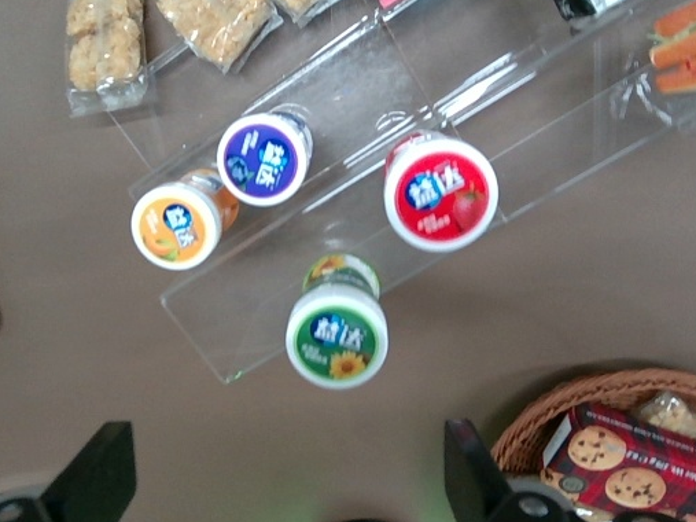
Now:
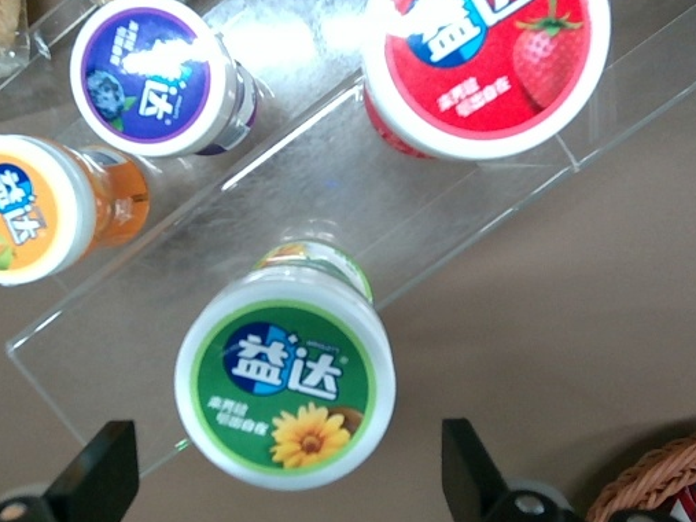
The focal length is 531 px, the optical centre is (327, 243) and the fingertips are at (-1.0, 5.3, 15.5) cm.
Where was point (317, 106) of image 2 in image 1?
[354, 173]
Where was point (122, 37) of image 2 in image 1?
[249, 139]
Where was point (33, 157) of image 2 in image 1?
[192, 200]
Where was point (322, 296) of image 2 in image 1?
[357, 304]
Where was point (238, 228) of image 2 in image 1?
[302, 241]
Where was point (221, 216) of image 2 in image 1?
[292, 233]
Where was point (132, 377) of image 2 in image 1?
[234, 319]
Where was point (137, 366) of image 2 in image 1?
[237, 313]
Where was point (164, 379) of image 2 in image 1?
[251, 322]
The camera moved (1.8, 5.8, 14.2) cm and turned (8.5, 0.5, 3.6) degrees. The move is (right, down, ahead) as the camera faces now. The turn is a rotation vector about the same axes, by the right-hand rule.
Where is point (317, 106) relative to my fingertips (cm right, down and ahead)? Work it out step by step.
In image 1: (354, 173)
Lens distortion: small
Without the rotation = (354, 173) rotated by (-8.5, -0.5, -3.6) degrees = (347, 251)
Disparity in y = 251 - 106 = 145 px
Pixels from centre = 251 - 243 = 8 px
Depth = (focal length * move down - pixels from centre * move ahead) / disparity = (531 * 5.8 - 8 * 14.2) / 145 = (3079.8 - 113.6) / 145 = 2966.2 / 145 = 20.5 cm
Right of the camera = (x - centre x) * depth / focal length = (317 - 327) * 20.5 / 531 = -0.4 cm
Down from the camera = (y - centre y) * depth / focal length = (106 - 243) * 20.5 / 531 = -5.3 cm
From the fingertips = (right, down, depth) - fingertips = (-0.4, -5.3, 20.5) - (-1.0, 5.3, 15.5) = (0.6, -10.6, 5.0) cm
Between the fingers? no
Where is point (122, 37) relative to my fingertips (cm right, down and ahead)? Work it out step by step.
In image 1: (249, 139)
Lens distortion: small
Without the rotation = (249, 139) rotated by (-8.5, -0.5, -3.6) degrees = (242, 224)
Disparity in y = 224 - 37 = 187 px
Pixels from centre = 224 - 243 = -19 px
Depth = (focal length * move down - pixels from centre * move ahead) / disparity = (531 * 5.8 - (-19) * 14.2) / 187 = (3079.8 - (-269.8)) / 187 = 3349.6 / 187 = 17.9 cm
Right of the camera = (x - centre x) * depth / focal length = (122 - 327) * 17.9 / 531 = -6.9 cm
Down from the camera = (y - centre y) * depth / focal length = (37 - 243) * 17.9 / 531 = -6.9 cm
From the fingertips = (right, down, depth) - fingertips = (-6.9, -6.9, 17.9) - (-1.0, 5.3, 15.5) = (-5.9, -12.2, 2.4) cm
Between the fingers? no
